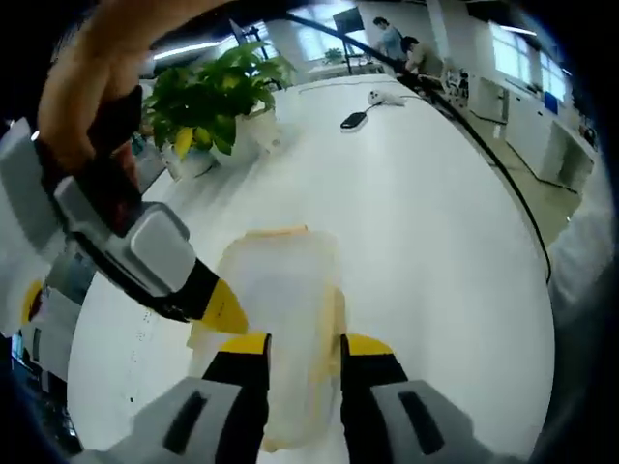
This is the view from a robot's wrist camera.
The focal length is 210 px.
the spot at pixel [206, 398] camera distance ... 1.7 inches.
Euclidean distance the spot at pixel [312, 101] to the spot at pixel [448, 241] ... 32.5 inches.
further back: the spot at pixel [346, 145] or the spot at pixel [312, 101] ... The spot at pixel [312, 101].
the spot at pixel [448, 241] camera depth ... 7.7 inches.
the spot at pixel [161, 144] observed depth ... 13.7 inches.
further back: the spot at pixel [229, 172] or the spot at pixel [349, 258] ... The spot at pixel [229, 172].
